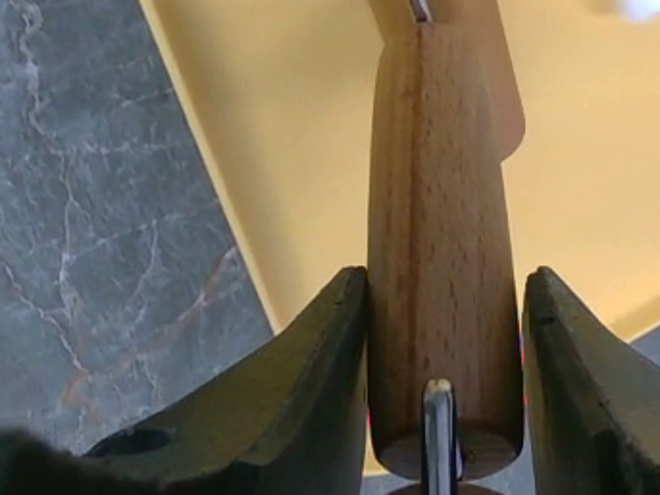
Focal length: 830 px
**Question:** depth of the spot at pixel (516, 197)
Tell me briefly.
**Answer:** Approximately 11.3 inches.

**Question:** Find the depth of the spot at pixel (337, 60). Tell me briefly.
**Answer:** Roughly 8.9 inches.

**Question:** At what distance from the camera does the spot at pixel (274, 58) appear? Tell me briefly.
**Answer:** About 8.6 inches.

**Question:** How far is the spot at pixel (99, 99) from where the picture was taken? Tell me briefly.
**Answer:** 8.3 inches or so.

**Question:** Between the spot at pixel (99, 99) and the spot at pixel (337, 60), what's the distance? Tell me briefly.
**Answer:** ~2.4 inches

